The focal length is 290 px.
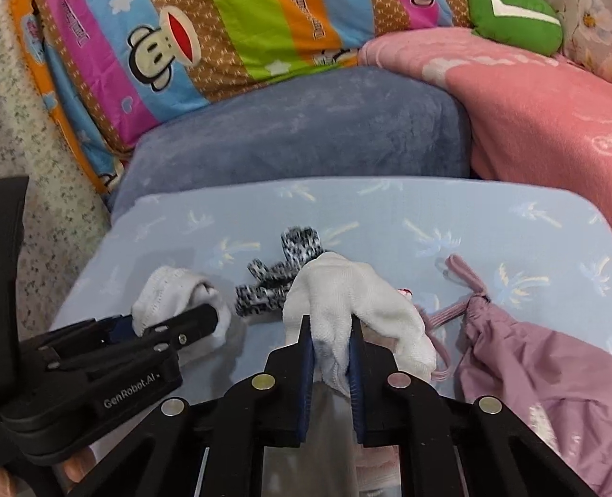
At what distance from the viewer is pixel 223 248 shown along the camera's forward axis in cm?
28.8

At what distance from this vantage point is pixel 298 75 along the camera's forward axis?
0.73 meters

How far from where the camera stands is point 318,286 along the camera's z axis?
0.14 m

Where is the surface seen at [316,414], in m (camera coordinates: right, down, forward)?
(0.004, 0.079, 0.125)

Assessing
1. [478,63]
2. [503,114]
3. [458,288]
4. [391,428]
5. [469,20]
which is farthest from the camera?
[469,20]

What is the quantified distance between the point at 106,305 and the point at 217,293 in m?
0.20

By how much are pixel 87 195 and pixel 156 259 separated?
0.54 metres

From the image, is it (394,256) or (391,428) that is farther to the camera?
(394,256)

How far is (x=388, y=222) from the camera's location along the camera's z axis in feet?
0.84

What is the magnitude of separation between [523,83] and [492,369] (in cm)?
52.1

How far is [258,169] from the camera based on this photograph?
0.46 m

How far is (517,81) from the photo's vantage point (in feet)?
1.20

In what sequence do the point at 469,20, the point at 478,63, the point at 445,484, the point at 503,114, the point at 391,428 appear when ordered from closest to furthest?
the point at 445,484 → the point at 391,428 → the point at 503,114 → the point at 478,63 → the point at 469,20

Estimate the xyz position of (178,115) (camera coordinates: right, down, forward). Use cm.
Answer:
(-35.4, -36.0, 69.1)

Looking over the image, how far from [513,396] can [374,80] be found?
2.253 ft

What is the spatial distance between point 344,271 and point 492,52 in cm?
78.7

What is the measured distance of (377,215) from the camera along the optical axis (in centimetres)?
26.7

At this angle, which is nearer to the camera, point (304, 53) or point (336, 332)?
point (336, 332)

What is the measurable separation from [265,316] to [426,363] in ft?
0.43

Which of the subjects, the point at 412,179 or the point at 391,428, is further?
the point at 412,179

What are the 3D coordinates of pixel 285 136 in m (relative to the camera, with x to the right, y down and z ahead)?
(-0.037, -0.188, 0.472)

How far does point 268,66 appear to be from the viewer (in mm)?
686

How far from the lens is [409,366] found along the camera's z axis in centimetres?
11.9
